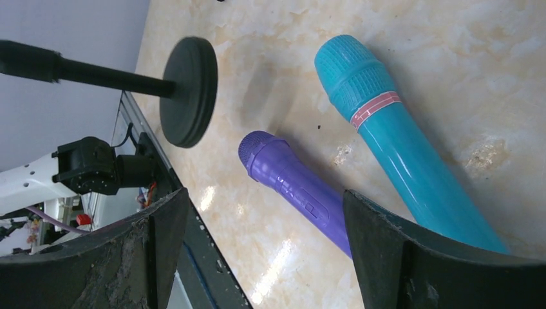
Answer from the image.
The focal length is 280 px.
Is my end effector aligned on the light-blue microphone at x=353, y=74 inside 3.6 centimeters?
No

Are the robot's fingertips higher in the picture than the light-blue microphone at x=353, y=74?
No.

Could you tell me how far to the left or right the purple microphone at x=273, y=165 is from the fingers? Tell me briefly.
Approximately 0.5 centimeters right.

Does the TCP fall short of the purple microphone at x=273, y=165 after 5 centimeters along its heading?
Yes

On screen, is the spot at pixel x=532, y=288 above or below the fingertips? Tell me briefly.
In the photo, the spot at pixel x=532, y=288 is below the fingertips.

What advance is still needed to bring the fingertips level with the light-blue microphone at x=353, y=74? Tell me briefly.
Something like 8.5 centimeters.

